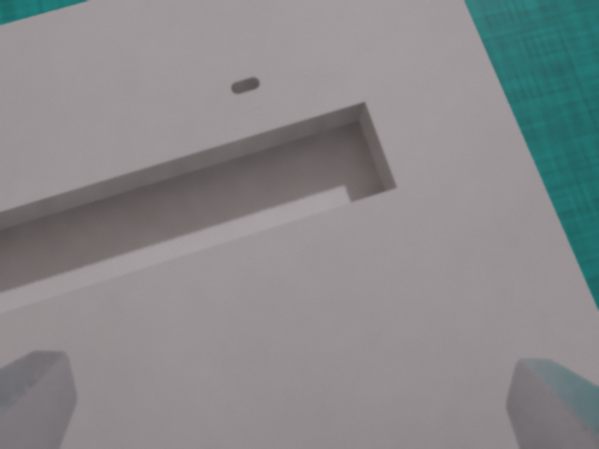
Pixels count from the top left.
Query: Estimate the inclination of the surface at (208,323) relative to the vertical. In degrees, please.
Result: 90
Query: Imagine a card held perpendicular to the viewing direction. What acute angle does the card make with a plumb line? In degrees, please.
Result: 78
